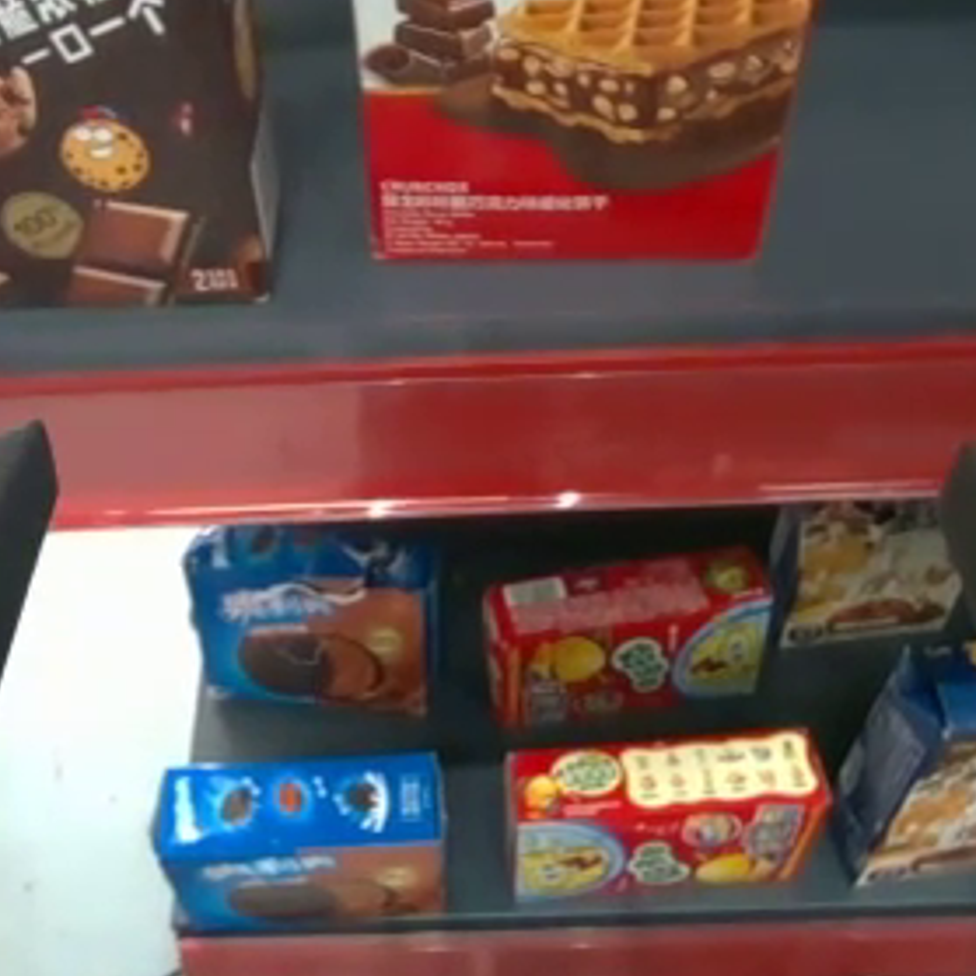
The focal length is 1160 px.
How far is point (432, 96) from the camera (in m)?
0.239
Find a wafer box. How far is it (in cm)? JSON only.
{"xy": [582, 54], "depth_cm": 22.9}
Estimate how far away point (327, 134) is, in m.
0.302
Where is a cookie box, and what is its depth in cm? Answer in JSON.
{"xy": [22, 71], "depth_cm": 21.8}
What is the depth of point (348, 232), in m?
0.278
